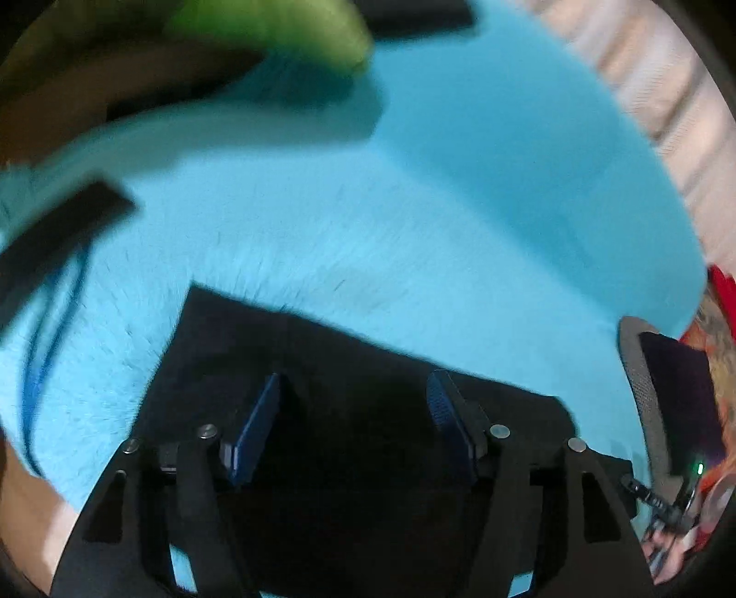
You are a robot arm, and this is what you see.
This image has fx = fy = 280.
Q1. Checking: how far is point (170, 308) from my camera right now? Give it in millimeters.
A1. The camera is 152 mm from point (170, 308).

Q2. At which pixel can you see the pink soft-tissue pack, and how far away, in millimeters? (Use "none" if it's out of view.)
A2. none

Q3. In three-dimensional space, how far apart are point (525, 235) and point (544, 348)? Give it in millimeters.
A3. approx 299 mm

